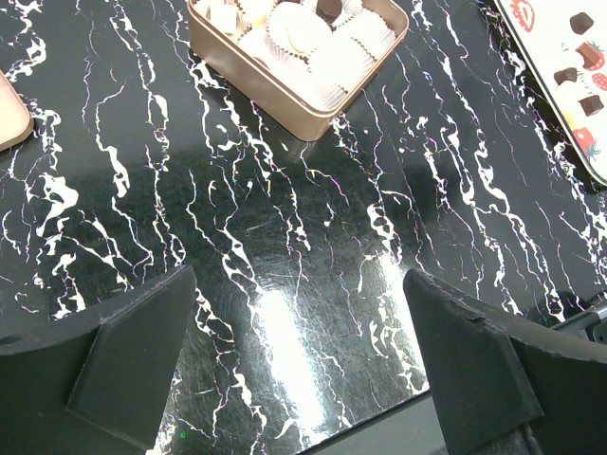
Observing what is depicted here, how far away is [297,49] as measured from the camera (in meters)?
0.398

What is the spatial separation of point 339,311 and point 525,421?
0.304m

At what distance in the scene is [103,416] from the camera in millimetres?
82

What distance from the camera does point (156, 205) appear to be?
1.158ft

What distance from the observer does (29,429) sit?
0.205 ft

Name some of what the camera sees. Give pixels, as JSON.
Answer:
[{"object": "box", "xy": [293, 89]}]

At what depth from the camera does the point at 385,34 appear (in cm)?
43.8

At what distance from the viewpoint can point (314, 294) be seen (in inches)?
14.65

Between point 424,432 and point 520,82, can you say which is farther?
point 520,82

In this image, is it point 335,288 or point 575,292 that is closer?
point 335,288

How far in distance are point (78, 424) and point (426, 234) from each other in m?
0.397

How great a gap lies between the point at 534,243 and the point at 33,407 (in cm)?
52.1

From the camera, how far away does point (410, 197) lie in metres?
0.429

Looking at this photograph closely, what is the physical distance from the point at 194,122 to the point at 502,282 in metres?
0.392

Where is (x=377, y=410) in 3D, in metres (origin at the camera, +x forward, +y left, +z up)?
(0.361, -0.072, -0.177)

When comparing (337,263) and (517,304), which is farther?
(517,304)

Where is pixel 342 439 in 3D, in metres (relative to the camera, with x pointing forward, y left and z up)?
(0.343, -0.035, -0.195)

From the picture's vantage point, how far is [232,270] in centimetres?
35.7
